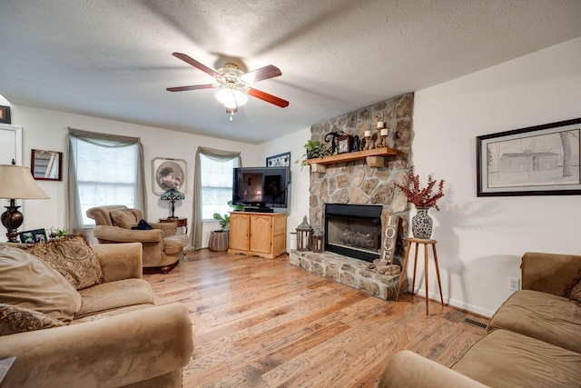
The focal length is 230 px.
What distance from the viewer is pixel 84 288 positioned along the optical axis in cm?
156

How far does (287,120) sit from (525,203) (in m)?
3.03

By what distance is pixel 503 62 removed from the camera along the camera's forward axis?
6.88ft

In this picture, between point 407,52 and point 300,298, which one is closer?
point 407,52

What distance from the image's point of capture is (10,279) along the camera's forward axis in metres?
1.01

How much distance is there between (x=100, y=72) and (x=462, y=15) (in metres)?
3.21

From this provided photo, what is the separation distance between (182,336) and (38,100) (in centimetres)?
410

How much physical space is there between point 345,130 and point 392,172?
3.30ft

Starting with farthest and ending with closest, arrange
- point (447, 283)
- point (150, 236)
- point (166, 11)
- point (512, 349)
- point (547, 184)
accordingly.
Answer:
point (150, 236), point (447, 283), point (547, 184), point (166, 11), point (512, 349)

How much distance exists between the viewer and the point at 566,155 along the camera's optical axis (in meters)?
1.80

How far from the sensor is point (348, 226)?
354 cm

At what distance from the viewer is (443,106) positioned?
2.49 meters

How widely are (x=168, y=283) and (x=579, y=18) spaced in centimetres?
437

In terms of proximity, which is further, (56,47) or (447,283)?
(447,283)

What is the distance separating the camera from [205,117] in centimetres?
367

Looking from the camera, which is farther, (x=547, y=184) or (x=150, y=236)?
(x=150, y=236)

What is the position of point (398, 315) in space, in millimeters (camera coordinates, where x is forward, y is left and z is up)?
(2150, -1008, -1131)

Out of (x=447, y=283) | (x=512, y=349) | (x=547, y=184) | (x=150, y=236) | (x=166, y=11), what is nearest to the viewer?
(x=512, y=349)

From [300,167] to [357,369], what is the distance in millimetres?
3317

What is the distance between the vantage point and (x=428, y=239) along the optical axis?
231 centimetres

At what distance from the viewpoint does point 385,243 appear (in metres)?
2.80

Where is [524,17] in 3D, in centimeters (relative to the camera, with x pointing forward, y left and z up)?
(158, -160, 120)

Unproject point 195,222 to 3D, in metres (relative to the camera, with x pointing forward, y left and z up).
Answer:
(4.64, 1.90, -0.56)
